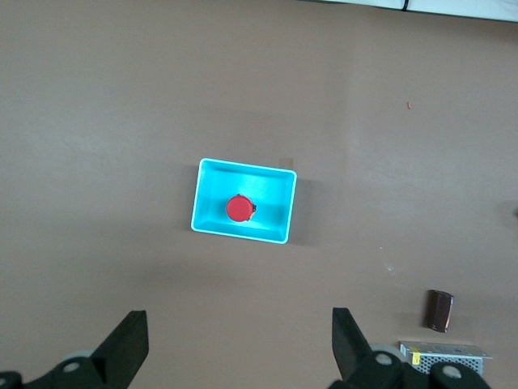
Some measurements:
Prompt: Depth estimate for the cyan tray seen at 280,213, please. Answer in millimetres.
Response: 535 millimetres.

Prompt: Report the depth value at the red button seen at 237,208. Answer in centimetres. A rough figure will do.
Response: 46 centimetres.

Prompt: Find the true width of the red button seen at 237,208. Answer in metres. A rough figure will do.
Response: 0.04 metres.

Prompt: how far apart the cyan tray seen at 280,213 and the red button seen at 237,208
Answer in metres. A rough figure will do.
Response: 0.10 metres.

